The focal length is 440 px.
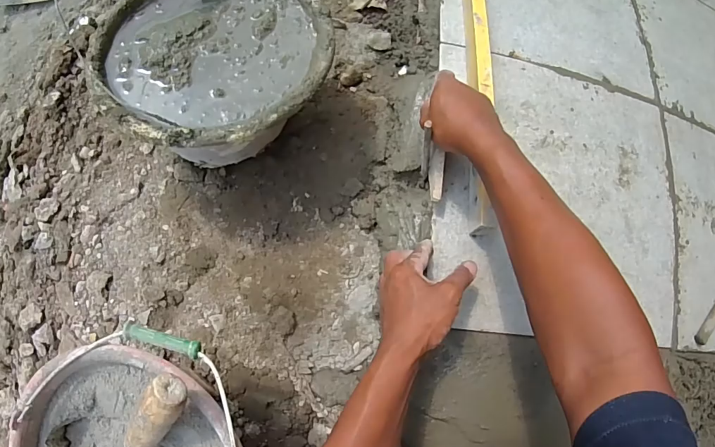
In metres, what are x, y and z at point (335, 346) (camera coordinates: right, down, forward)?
(-0.031, 0.167, 0.576)

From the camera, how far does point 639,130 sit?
0.581 meters

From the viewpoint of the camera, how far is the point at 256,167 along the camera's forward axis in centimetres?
62.3

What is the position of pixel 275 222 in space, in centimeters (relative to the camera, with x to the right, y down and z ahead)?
(-11.4, -0.3, 59.9)

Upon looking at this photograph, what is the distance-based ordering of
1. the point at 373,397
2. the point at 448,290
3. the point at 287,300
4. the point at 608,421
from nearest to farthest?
the point at 608,421, the point at 373,397, the point at 448,290, the point at 287,300

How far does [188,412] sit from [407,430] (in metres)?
0.273

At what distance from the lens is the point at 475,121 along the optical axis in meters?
0.412

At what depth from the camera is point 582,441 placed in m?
0.228

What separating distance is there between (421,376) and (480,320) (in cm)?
10.0

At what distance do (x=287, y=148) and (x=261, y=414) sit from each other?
14.96 inches

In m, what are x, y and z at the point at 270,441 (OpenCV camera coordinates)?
(-0.118, 0.294, 0.528)

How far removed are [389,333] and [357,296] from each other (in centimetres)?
19.1

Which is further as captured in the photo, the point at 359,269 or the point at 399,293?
the point at 359,269

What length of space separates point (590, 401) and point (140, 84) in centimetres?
53.4

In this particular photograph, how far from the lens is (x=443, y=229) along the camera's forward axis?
1.726 feet

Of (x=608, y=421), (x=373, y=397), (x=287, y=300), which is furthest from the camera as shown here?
(x=287, y=300)

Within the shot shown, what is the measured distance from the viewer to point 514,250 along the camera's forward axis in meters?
0.349

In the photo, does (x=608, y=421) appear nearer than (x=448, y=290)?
Yes

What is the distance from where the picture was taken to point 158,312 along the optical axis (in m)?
0.555

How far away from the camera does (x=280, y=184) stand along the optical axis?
618mm

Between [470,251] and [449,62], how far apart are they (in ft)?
0.902

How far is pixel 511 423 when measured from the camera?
48.4 cm

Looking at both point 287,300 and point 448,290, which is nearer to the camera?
point 448,290
